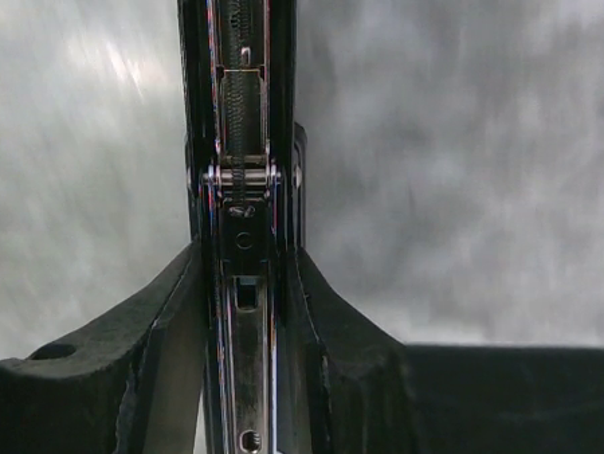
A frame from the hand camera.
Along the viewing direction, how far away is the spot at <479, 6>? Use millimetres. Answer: 127
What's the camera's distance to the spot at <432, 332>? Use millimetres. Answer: 181
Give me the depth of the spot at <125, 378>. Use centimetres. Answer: 6.3
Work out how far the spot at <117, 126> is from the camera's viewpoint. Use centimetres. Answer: 13.9
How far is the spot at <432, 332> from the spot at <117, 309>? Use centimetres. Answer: 11.7
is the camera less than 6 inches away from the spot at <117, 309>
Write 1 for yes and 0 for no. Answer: 1
